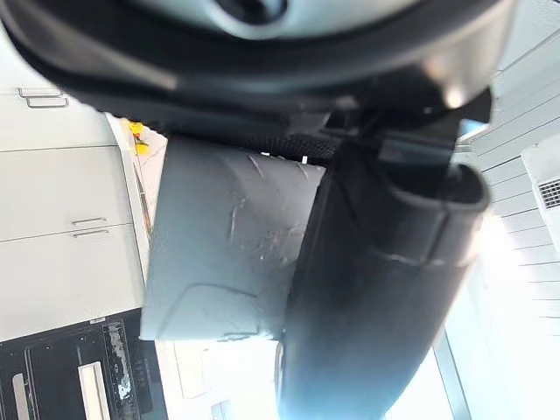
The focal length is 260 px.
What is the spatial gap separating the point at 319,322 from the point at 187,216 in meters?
0.043

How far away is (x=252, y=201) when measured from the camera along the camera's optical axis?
74 mm

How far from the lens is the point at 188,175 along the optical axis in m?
0.070

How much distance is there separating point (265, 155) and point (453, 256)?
0.179 ft

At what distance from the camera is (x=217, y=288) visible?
7.3 centimetres

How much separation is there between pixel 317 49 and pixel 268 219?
0.141 ft

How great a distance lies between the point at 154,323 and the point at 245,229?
3.5 cm

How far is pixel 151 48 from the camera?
4.3 centimetres

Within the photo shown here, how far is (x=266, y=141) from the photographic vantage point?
0.225 feet

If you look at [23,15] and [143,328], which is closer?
[23,15]

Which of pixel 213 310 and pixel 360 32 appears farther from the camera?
pixel 213 310

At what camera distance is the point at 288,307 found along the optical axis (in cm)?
7.4

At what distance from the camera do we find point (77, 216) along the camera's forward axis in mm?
1299

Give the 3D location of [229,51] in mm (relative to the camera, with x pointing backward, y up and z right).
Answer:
(-45, 29, -10)

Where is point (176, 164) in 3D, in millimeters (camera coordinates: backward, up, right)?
(-69, 15, -30)

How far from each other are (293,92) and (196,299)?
0.058 meters

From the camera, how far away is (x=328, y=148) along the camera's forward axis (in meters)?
0.074

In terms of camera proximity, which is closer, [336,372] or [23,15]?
[23,15]

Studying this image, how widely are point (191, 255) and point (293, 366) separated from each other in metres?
0.040

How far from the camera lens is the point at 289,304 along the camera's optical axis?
73 millimetres

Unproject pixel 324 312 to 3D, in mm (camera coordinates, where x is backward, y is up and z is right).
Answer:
(-60, -21, 8)
